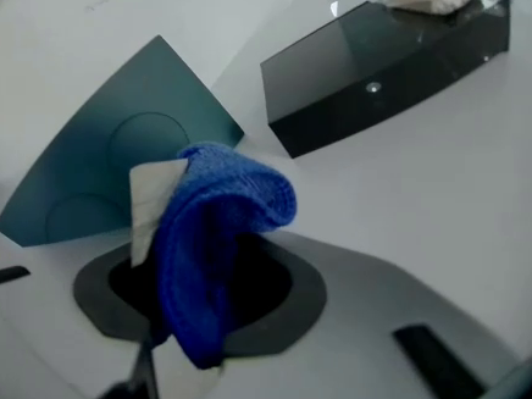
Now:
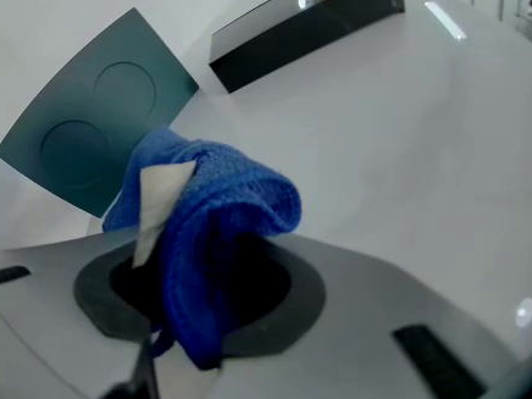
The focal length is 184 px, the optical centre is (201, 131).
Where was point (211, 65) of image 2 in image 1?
[272, 124]
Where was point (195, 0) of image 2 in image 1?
[230, 16]
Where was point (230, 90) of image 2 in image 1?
[293, 155]
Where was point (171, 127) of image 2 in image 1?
hidden
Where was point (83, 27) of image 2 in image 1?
[104, 52]
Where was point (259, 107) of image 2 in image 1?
[342, 197]
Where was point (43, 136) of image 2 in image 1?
[46, 211]
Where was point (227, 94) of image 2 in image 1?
[289, 158]
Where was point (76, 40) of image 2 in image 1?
[96, 68]
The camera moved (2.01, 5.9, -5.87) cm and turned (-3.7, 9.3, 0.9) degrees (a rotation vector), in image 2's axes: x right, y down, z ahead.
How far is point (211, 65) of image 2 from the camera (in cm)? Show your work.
In image 1: (272, 124)
Lens distortion: small
Without the rotation = (272, 124) rotated by (3.7, -9.3, -0.9) degrees = (239, 112)
Parallax in y = 112 - 65 = 47 px
Pixels from centre = 112 - 131 = -19 px
Depth = (focal length · move down - pixels from centre · move ahead) / parallax = (184 · 5.9 - (-19) · (-5.87)) / 47 = (1085.6 - 111.53) / 47 = 974.07 / 47 = 20.7 cm
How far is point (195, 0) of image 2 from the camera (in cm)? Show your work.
In image 1: (230, 16)
Lens distortion: too large to triangulate
Depth by eye ≈ 56.6 cm
